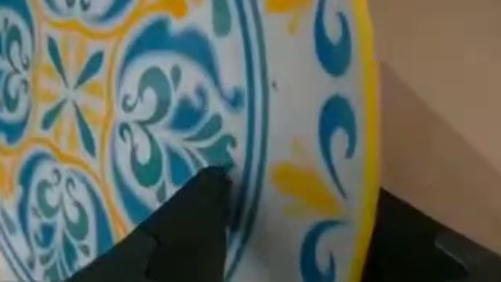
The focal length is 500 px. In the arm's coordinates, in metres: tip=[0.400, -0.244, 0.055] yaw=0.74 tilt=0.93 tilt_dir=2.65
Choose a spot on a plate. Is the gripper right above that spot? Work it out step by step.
Plate: at (165, 58)
Spot straight below the gripper: (273, 178)
Gap right in the image ≈ -0.020 m
Gap up in the image ≈ 0.026 m
Image right, in the arm's axes = (cos(yaw), sin(yaw)) = (cos(0.74), sin(0.74)) = (0.738, 0.674)
Image up, in the arm's axes = (-sin(yaw), cos(yaw)) = (-0.674, 0.738)
Move = gap right · image right + gap up · image up = -0.020 · (0.738, 0.674) + 0.026 · (-0.674, 0.738) = (-0.032, 0.006) m
Goal = tip + move = (0.400, -0.244) + (-0.032, 0.006) = (0.368, -0.238) m
Length of the move = √((-0.032)² + 0.006²) = 0.033 m
Lined up (within 0.02 m)? 0.033 ≥ 0.02, so no
